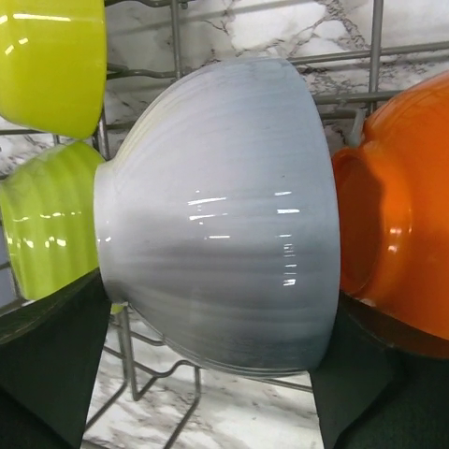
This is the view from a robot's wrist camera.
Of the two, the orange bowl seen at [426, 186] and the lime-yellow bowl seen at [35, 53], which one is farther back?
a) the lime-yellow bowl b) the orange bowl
a
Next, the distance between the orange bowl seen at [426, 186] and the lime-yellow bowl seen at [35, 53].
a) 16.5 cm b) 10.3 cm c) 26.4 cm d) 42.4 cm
a
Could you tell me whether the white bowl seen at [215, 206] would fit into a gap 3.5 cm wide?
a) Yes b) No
b
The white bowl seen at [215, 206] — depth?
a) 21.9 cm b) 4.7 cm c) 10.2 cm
c
